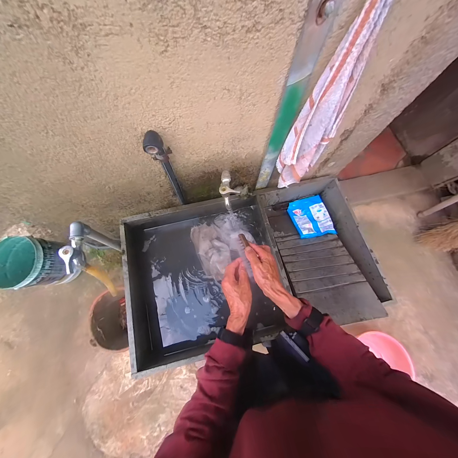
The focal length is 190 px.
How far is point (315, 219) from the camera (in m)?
0.888
